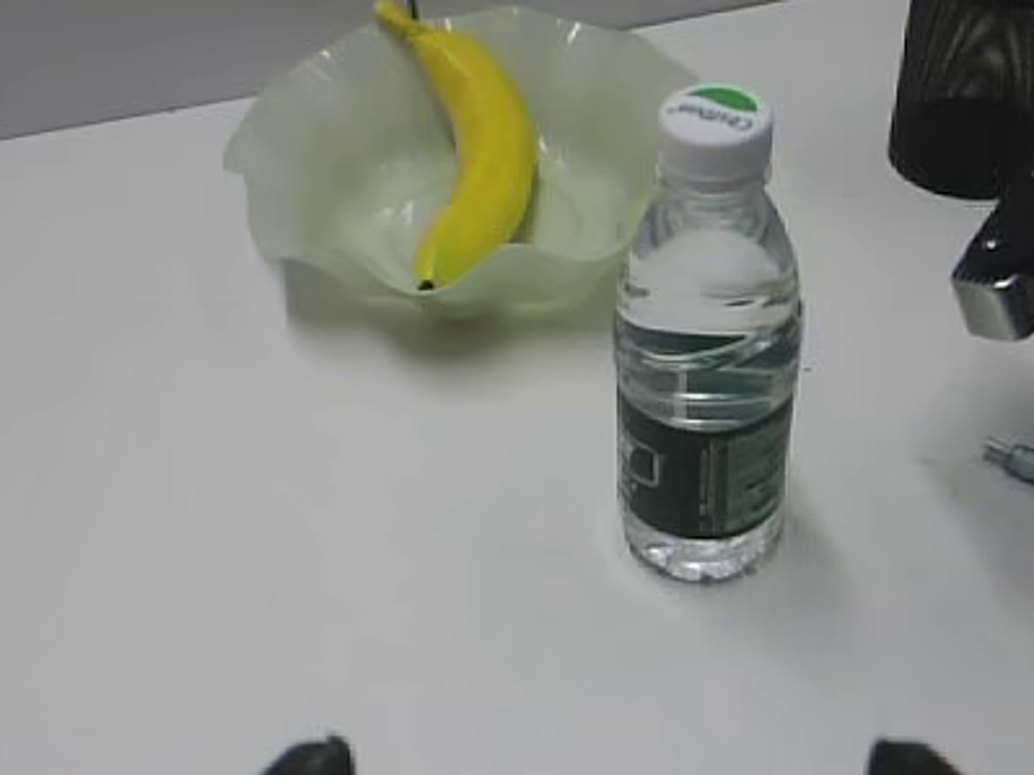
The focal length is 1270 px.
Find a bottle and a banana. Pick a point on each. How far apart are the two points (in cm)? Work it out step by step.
Bottle: at (711, 289), depth ≈ 36.4 cm
Banana: at (485, 110), depth ≈ 59.9 cm
Gap across the image ≈ 14.5 cm
Depth gap = 59.9 − 36.4 = 23.5 cm
Straight-line distance = √(gap across the image² + depth gap²) = √(14.5² + 23.5²) = 27.6 cm
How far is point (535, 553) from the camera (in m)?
0.47
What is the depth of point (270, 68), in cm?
68.8
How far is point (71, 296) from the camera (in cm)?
58.1
